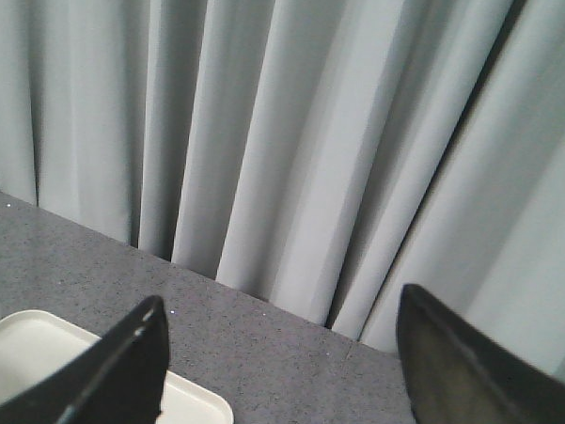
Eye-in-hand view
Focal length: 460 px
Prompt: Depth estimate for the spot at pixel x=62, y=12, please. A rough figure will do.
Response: 673 mm

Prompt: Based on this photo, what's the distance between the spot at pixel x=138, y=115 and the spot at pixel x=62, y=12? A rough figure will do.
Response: 178 mm

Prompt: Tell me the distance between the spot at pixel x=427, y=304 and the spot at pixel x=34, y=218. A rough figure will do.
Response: 816 mm

